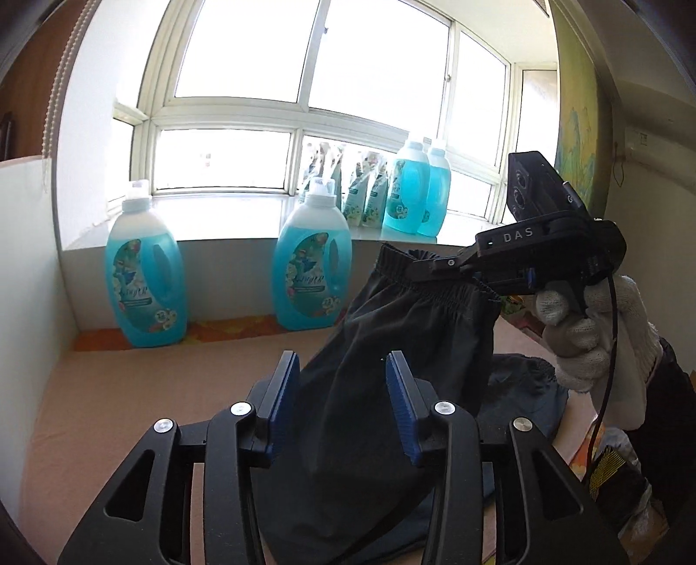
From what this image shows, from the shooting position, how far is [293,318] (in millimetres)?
539

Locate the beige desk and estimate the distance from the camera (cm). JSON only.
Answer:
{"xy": [144, 391], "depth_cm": 30.9}

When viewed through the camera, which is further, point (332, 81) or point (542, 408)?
point (332, 81)

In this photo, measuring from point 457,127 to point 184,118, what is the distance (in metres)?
1.625

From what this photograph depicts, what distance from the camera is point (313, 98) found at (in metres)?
1.057

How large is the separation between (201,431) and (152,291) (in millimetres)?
416

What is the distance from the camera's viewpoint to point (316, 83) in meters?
1.022

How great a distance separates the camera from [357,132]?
1179mm

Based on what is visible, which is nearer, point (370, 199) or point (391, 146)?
point (370, 199)

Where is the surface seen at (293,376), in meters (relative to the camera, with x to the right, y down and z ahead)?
(-0.020, 0.035, 0.104)

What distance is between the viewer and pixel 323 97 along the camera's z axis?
3.531 feet

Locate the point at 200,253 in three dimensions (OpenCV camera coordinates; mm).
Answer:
(-268, -67, 455)

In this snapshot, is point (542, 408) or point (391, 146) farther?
point (391, 146)

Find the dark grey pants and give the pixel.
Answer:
(390,345)

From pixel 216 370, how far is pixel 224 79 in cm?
119.5

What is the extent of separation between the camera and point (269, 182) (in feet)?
3.744

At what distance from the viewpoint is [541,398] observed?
375 mm

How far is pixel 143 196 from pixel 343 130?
1.082m

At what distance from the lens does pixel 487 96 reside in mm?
1412
